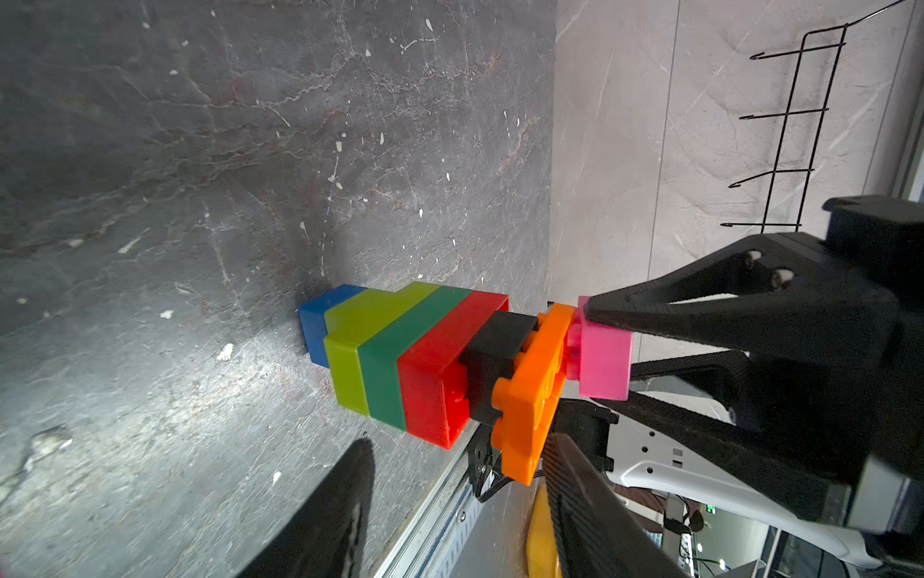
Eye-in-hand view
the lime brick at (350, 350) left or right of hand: left
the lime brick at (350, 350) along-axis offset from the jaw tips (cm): 3.8
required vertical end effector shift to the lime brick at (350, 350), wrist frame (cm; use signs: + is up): +0.7
